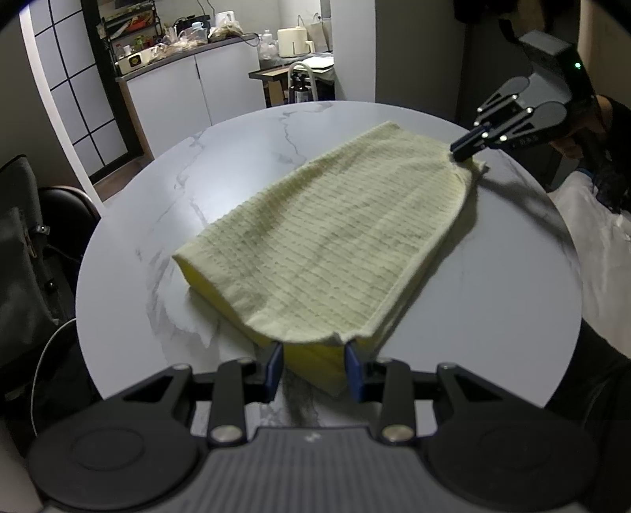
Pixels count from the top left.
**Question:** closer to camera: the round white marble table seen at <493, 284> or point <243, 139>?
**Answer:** round white marble table seen at <493, 284>

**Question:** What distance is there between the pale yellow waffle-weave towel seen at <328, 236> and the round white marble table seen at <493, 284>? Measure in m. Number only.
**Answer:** 0.130

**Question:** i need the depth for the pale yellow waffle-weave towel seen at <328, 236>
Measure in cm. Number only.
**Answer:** 22.7

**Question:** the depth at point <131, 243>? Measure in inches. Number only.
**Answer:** 10.0

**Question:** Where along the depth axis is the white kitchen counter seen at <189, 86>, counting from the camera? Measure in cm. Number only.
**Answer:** 147.9

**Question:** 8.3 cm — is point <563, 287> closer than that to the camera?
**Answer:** No.

